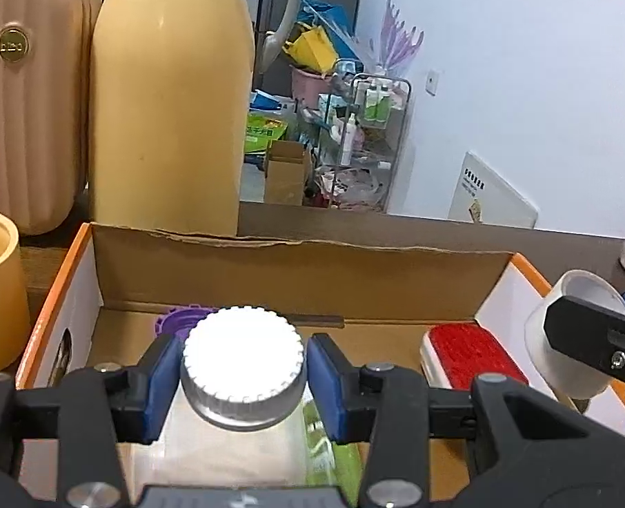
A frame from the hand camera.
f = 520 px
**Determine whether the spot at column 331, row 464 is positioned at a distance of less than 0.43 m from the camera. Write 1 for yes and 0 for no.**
1

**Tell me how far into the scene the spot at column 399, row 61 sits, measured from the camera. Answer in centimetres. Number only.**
207.0

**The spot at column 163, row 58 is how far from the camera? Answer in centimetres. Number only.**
34.6

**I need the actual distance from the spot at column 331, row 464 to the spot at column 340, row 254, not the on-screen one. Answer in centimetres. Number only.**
16.2

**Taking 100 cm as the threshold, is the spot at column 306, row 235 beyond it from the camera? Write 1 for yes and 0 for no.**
0

